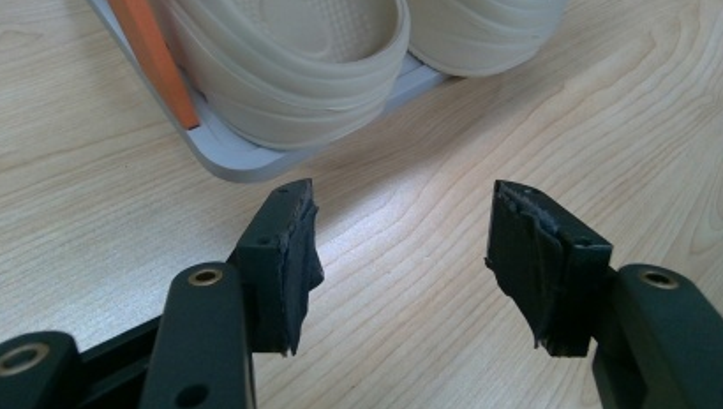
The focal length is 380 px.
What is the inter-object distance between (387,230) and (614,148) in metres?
0.173

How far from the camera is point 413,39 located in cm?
20.3

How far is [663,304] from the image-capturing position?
0.203 feet

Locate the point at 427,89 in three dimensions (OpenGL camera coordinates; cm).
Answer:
(3.8, 6.7, -21.9)

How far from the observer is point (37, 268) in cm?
13.9

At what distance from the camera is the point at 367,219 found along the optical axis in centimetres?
18.0

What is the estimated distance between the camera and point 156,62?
0.472 ft

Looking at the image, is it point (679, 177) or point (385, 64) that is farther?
point (679, 177)

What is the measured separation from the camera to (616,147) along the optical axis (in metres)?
0.248

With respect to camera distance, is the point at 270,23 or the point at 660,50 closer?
the point at 270,23

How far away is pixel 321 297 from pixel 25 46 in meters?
0.174

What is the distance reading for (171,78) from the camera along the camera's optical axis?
149 millimetres

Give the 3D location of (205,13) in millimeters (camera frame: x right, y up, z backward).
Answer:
(-55, 67, -133)

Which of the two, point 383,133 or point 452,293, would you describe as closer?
point 452,293

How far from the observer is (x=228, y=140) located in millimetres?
167

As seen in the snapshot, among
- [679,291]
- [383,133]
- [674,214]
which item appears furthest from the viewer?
[674,214]

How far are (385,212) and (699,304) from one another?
131mm

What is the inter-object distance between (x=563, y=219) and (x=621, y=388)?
0.032 metres

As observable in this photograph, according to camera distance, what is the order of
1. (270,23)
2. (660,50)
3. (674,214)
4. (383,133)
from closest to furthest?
(270,23), (383,133), (674,214), (660,50)

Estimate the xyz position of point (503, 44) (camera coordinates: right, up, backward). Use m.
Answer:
(0.071, 0.080, -0.189)

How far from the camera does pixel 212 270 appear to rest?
0.240 ft

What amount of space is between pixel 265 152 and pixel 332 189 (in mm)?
35

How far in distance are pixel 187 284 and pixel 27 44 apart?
18.0 cm
